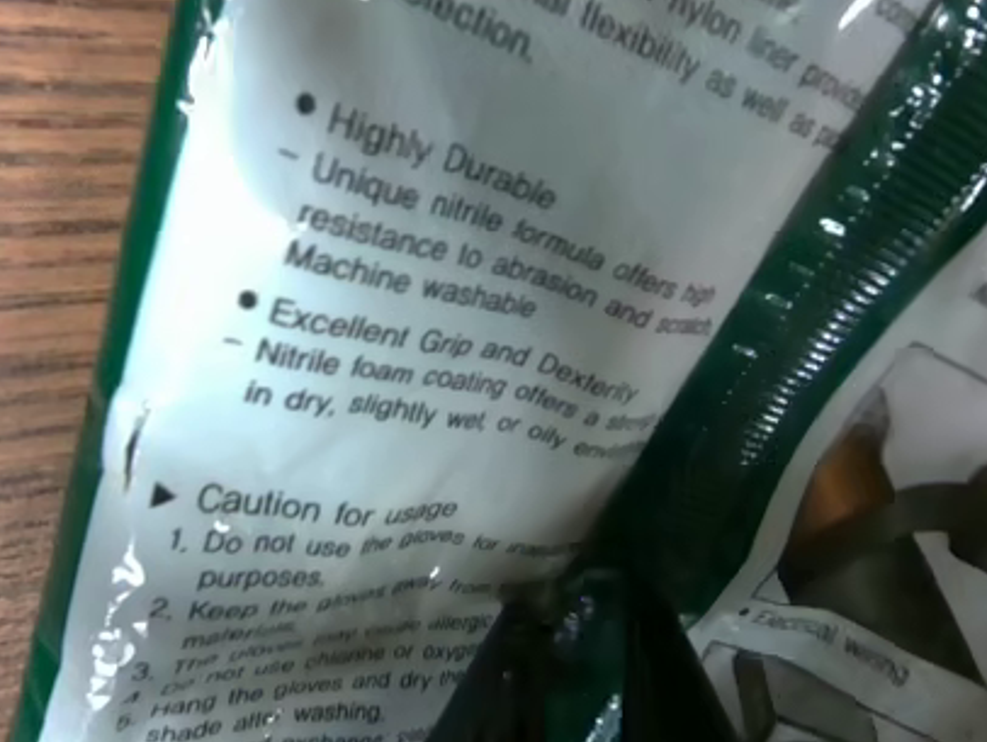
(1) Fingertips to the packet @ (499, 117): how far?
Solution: roughly 6.1cm
